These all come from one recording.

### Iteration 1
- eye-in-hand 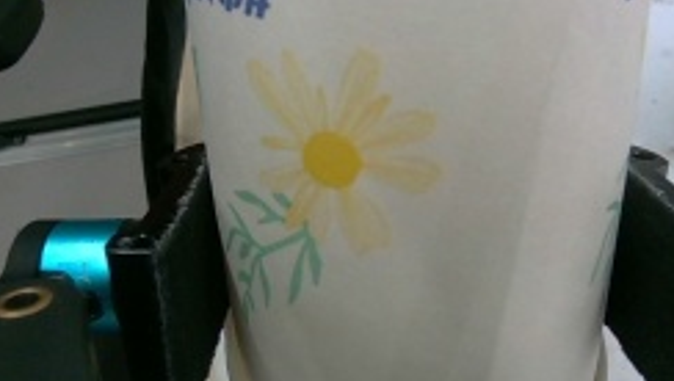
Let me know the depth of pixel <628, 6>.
About 6.7 cm
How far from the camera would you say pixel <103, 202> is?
About 129.5 cm
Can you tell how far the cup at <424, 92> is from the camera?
About 6.5 cm
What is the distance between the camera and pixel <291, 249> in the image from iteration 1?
About 7.7 cm

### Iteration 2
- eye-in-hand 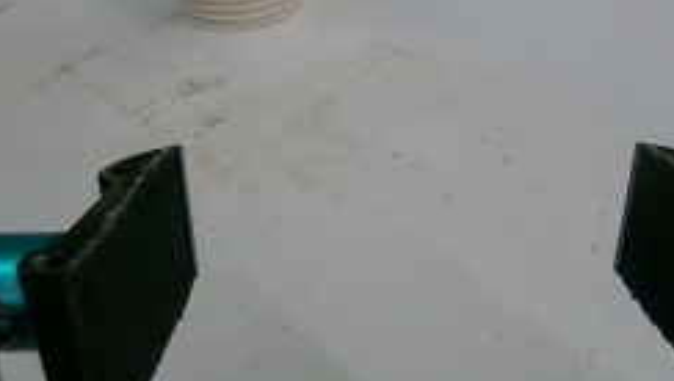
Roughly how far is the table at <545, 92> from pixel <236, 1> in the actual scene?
About 16.4 cm
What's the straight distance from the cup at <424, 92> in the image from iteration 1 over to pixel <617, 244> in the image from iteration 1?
About 5.1 cm
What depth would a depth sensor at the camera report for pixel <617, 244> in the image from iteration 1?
About 9.6 cm

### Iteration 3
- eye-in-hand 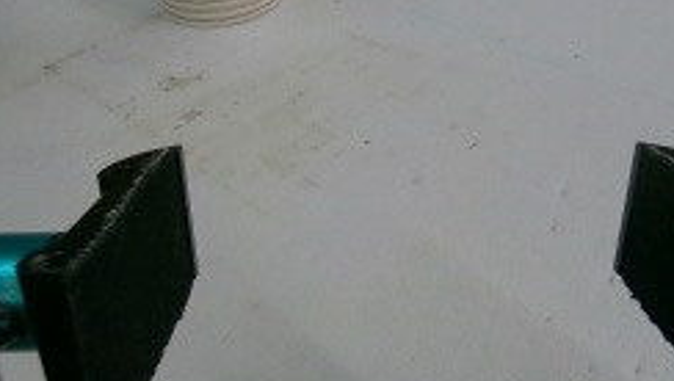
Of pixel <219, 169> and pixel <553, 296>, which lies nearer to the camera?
Pixel <553, 296>
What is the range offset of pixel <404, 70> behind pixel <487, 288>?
About 9.8 cm
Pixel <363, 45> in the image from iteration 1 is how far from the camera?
About 6.4 cm
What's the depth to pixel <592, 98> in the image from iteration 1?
About 6.9 cm
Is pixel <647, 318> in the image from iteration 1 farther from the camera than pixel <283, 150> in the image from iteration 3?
No
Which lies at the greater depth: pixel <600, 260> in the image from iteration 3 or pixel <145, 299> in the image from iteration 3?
Pixel <600, 260> in the image from iteration 3
